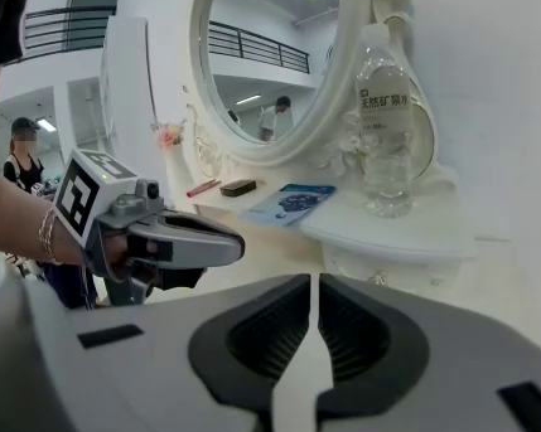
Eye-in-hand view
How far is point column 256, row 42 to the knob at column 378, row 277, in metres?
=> 5.391 metres.
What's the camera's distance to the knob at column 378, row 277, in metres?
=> 0.202 metres.
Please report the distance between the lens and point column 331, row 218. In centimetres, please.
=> 24.7 centimetres.
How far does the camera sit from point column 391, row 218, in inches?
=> 8.0 inches.
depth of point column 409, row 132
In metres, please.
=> 0.154 metres.
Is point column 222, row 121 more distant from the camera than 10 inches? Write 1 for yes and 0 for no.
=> 1
